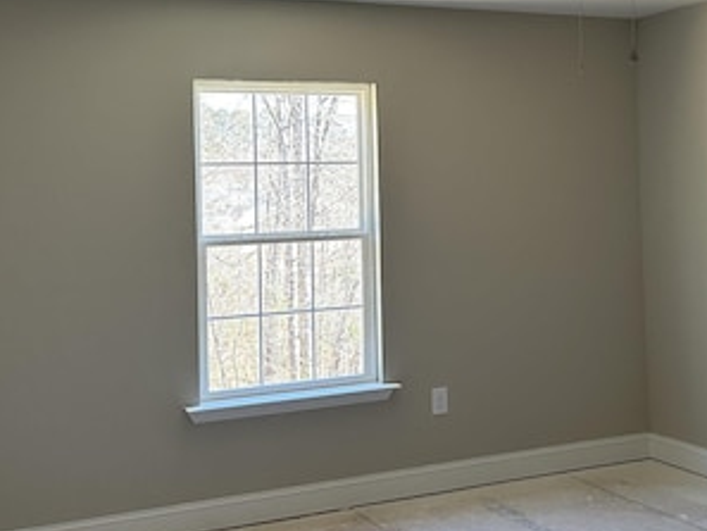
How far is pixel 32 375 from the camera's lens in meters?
4.58

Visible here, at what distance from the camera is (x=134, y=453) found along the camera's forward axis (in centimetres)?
475

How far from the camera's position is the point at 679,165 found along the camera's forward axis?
5.34 meters

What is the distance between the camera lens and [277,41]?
16.0 ft

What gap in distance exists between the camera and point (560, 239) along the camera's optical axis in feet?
17.9

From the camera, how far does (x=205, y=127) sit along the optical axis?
16.1 feet

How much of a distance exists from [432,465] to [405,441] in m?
0.17

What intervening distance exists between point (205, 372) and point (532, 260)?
1.64 meters

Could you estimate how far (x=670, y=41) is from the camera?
532 cm

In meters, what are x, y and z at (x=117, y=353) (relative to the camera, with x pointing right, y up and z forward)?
(-0.94, -0.35, 4.71)

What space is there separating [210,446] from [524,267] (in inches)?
66.5

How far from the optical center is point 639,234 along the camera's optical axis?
564 centimetres

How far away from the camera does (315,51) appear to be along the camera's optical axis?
496 centimetres

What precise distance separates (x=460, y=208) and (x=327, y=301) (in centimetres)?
76

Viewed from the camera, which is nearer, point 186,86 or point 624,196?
point 186,86

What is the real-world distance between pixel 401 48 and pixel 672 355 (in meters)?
2.03

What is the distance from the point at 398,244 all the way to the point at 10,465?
1.85 meters

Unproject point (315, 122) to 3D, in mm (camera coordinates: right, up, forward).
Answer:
(-170, 652, 5110)

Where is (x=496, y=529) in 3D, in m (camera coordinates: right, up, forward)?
(0.59, -1.08, 4.64)

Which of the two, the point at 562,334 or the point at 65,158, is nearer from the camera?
the point at 65,158
